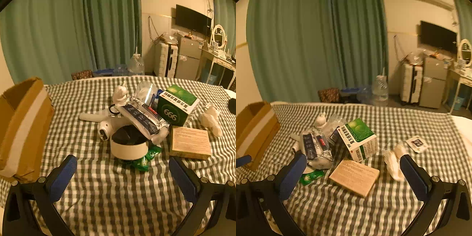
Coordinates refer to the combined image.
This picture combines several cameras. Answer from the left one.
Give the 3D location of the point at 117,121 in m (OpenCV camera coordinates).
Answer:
(-0.002, 0.008, 0.258)

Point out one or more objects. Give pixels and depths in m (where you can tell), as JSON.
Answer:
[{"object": "long foil packet", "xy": [141, 118], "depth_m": 0.207}, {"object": "open cardboard box", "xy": [16, 127]}, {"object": "green sachet", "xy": [146, 158], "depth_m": 0.204}, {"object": "white round tub", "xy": [129, 148], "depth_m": 0.189}, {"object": "flat tan box", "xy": [190, 142], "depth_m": 0.204}, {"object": "white hair dryer", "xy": [107, 125], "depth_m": 0.254}]

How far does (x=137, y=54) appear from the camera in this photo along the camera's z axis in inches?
50.27

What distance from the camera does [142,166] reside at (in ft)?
0.635

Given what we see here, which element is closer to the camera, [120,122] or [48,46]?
[120,122]

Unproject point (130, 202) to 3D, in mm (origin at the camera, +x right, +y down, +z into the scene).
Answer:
(22, 153, 161)

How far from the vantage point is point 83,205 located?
158 millimetres

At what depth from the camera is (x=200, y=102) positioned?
1.090 feet

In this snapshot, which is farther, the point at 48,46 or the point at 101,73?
the point at 101,73

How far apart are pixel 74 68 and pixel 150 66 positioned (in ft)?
4.057

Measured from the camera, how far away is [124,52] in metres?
1.650

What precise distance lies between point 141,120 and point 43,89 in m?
0.286

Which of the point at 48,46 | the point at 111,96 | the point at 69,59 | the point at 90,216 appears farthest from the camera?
the point at 69,59

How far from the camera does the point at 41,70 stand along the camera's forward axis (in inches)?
27.02

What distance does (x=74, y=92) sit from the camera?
16.27 inches

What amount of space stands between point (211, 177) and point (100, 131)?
28.6 centimetres

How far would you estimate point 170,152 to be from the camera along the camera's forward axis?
214 mm

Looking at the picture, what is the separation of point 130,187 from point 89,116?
0.215 meters
